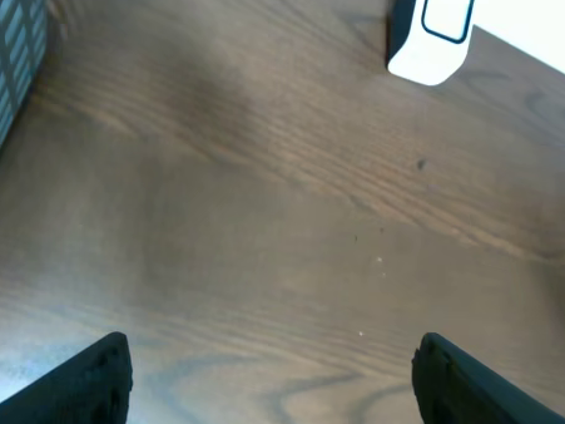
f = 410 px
the surface at <368, 90> depth:
20.6 inches.
the surface at <356, 54> depth:
20.8 inches.
the surface at <506, 249> depth:
22.1 inches.
